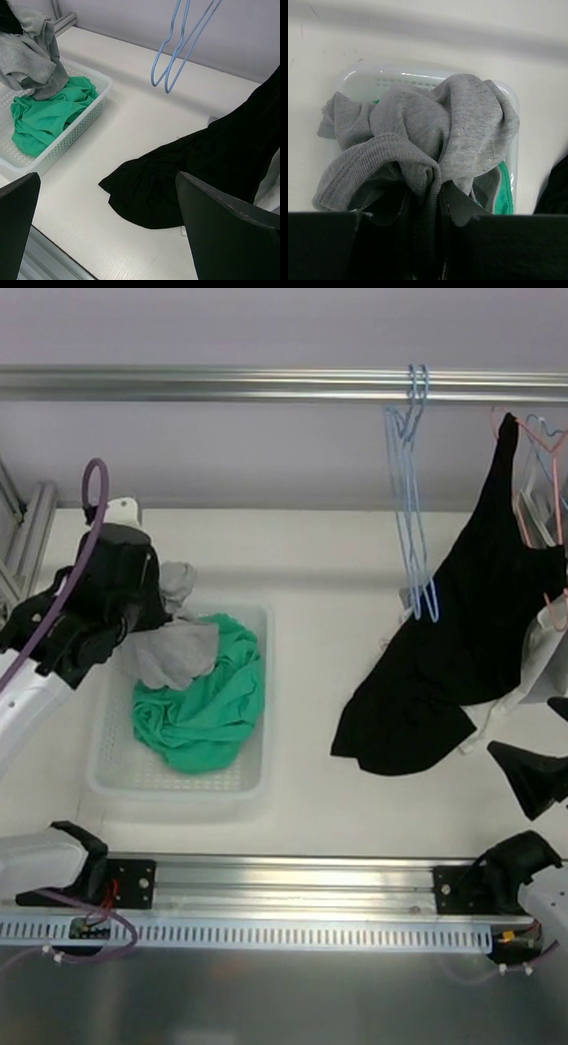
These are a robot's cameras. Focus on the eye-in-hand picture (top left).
Is the green garment @ column 50, row 112 to the gripper's left or to its right?
Left
Would moving the gripper 20 cm in its pointing direction leave it still before the green garment @ column 50, row 112? Answer yes or no.
Yes
